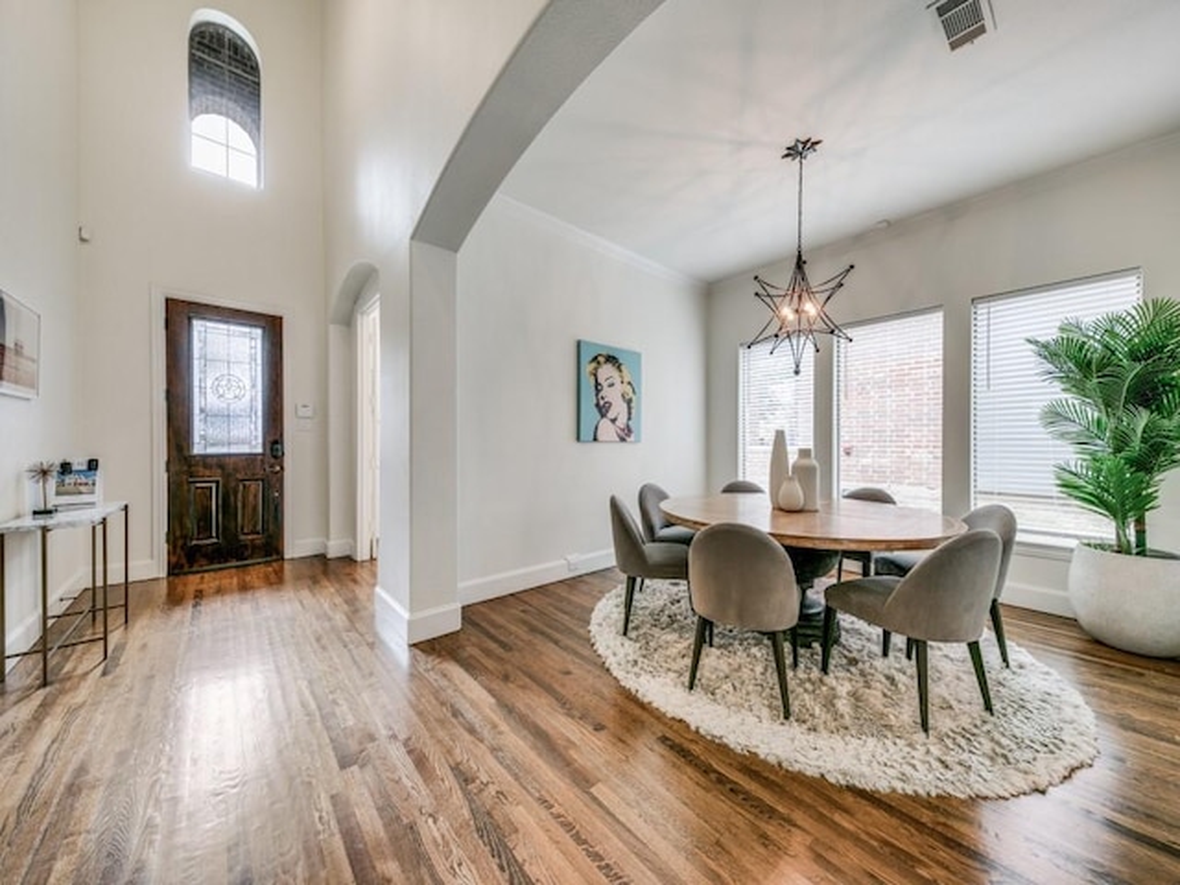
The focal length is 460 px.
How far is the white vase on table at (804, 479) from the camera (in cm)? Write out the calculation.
Opposite edges: (805, 447), (804, 511)
True span ≈ 37.8 cm
Apparent span = √((805 - 804)² + (511 - 447)²) = 64 px
Depth = focal length · true span / apparent span = 460 · 37.8 / 64 = 271.7 cm
